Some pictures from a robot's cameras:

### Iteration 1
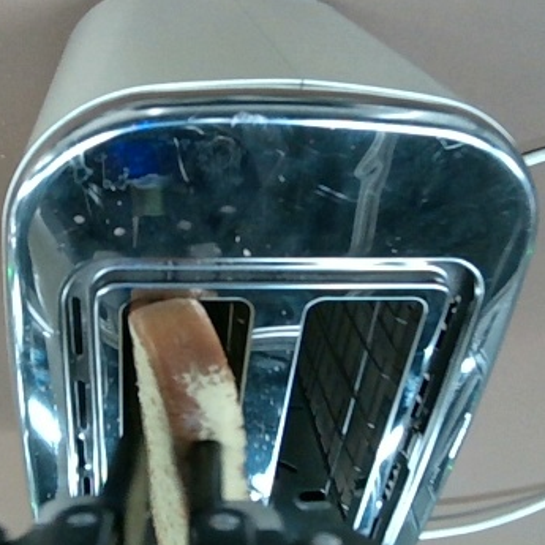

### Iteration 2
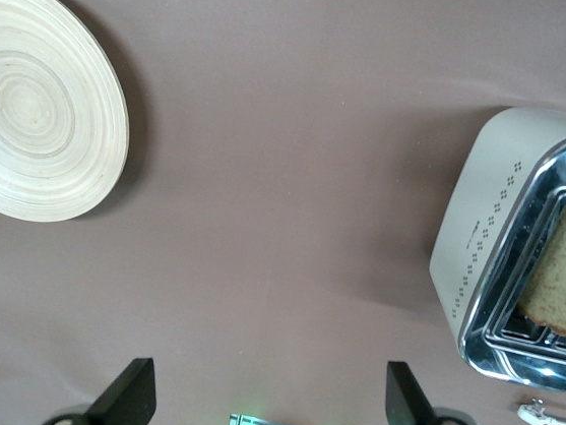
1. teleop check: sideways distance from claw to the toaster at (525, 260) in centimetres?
20.7 cm right, more or less.
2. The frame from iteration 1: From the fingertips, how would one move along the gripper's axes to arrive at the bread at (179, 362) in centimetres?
Move the gripper 0.2 cm right, 3.2 cm up and 0.3 cm back.
